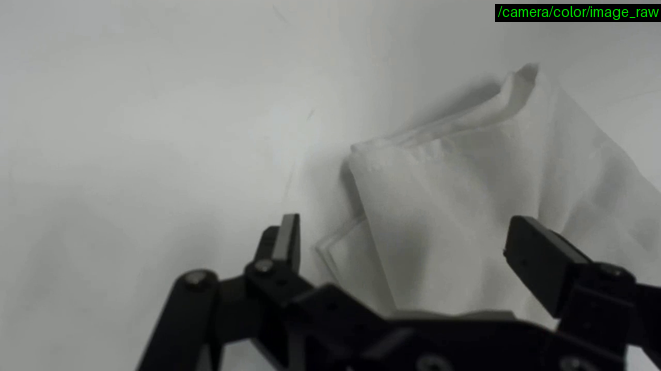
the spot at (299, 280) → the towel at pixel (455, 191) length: 0.128 metres
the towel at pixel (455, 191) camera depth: 0.208 metres
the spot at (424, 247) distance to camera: 0.199 metres
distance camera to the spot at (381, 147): 0.201 metres
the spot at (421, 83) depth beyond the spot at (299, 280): 0.132 metres
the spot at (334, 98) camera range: 0.237 metres
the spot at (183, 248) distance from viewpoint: 0.218 metres
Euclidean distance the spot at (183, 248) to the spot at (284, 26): 0.151 metres
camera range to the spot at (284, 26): 0.243 metres
